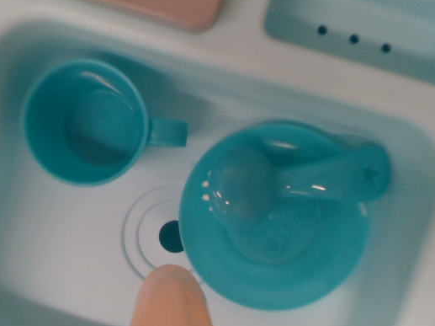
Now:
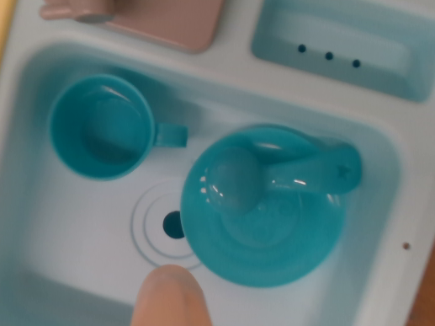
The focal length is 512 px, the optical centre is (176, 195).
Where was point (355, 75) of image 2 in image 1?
[385, 60]
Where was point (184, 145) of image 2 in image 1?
[184, 144]
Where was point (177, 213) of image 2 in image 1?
[176, 223]
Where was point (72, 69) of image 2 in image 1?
[52, 54]
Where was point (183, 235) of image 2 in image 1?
[182, 248]
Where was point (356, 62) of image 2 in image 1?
[385, 47]
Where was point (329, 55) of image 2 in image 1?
[354, 38]
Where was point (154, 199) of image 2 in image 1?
[148, 206]
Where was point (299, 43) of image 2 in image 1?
[319, 23]
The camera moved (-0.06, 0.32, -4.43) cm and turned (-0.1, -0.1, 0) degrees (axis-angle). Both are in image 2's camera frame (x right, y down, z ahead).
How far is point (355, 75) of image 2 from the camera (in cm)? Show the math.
Same point in image 1: (385, 60)
Lens distortion: small
Corrected for the turn = (385, 60) rotated by (0.1, 0.1, 0) degrees = (386, 59)
Disparity in x = 386 - 355 = 31 px
Pixels from centre = 386 - 176 = 210 px
Depth = (focal length × move right - pixels from centre × move ahead) / disparity = (512 × (-0.06) - 210 × (-4.43)) / 31 = (-30.72 - (-930.3)) / 31 = 899.58 / 31 = 29.0 cm
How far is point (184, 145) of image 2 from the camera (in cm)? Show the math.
Same point in image 1: (184, 144)
Lens distortion: small
Corrected for the turn = (184, 144) rotated by (0.1, 0.1, 0) degrees = (185, 143)
Disparity in y = 143 - 145 = -2 px, too small to triangulate
Depth ≈ 29.4 cm
